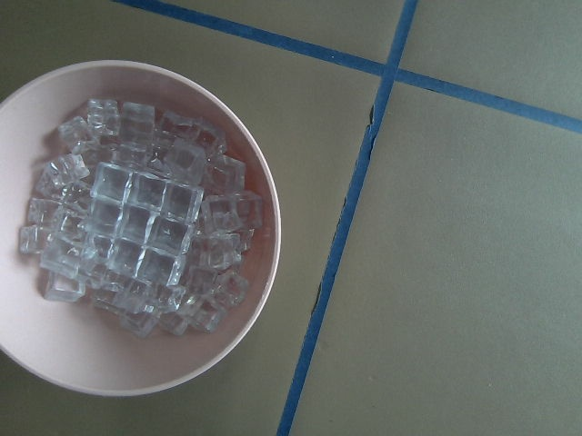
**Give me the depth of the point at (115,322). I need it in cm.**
31.4 centimetres

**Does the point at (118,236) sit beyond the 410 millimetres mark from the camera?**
no

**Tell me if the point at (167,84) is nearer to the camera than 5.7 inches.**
no

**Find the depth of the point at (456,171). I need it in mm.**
337 millimetres

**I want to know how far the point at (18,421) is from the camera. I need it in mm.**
354 millimetres

